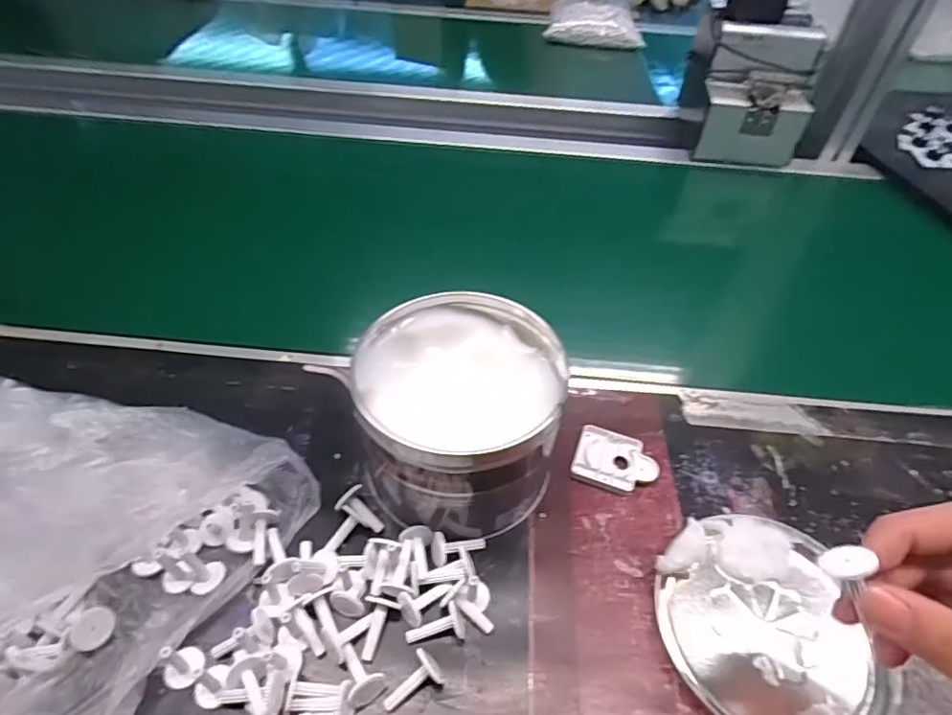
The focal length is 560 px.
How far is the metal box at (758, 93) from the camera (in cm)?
70.2
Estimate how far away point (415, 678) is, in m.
0.290
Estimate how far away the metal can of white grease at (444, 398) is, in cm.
36.3
